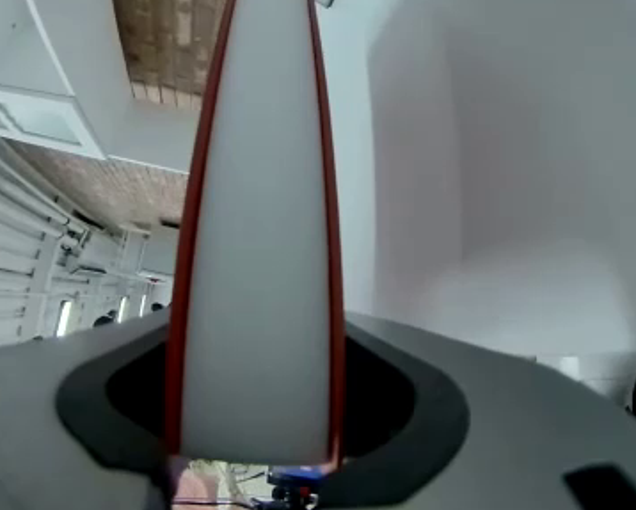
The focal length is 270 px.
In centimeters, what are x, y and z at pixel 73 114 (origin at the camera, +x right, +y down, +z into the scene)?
(-56.5, -29.5, 40.6)

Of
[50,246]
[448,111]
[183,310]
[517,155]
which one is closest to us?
[183,310]

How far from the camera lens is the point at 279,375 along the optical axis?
0.082 m

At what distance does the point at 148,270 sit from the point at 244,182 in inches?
114.08

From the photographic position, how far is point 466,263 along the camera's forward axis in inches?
6.04

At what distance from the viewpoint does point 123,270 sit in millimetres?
2944

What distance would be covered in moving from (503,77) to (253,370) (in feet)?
0.603

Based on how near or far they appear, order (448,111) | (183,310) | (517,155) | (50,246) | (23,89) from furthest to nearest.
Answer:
(50,246)
(23,89)
(448,111)
(517,155)
(183,310)

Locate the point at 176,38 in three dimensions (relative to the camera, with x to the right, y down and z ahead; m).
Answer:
(-0.387, -0.595, 0.522)

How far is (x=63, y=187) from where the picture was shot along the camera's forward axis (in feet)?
6.032

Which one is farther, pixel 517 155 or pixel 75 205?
pixel 75 205

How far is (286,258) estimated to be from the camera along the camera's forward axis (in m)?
0.085

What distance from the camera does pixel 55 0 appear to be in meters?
0.182

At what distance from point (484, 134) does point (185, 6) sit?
0.742 meters

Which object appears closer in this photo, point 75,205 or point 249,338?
point 249,338

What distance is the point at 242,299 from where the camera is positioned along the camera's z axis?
0.081 m

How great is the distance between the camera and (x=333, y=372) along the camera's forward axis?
8.6cm

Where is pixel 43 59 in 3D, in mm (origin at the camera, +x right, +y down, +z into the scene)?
(-670, -438, 328)

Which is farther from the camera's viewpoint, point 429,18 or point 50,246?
point 50,246

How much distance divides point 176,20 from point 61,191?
104.79 inches

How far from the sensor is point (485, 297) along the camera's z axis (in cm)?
14.0

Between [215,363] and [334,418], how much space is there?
0.131 ft

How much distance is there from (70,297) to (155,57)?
13.608ft
